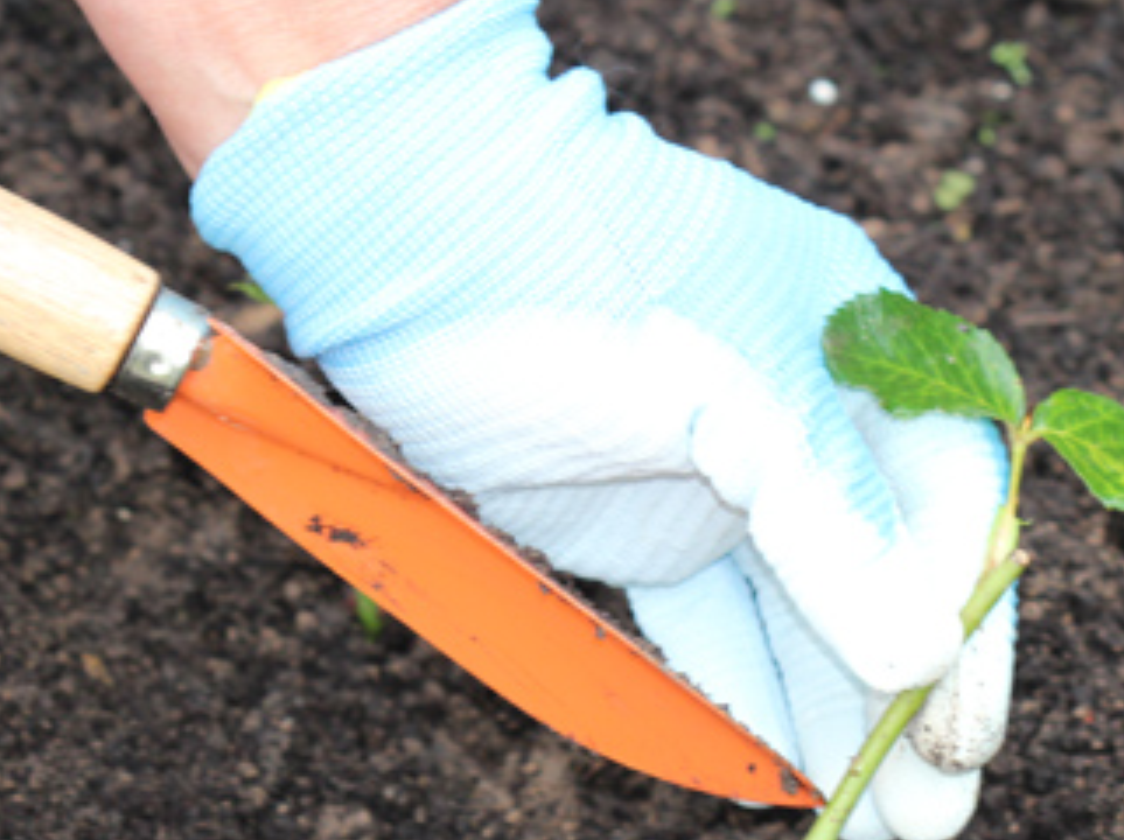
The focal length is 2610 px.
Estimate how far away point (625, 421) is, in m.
0.49
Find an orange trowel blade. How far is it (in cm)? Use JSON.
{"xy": [456, 579], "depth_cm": 49.8}
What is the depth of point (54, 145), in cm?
63.8
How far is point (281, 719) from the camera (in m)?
0.55
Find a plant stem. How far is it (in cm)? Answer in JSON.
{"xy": [866, 757], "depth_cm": 48.9}
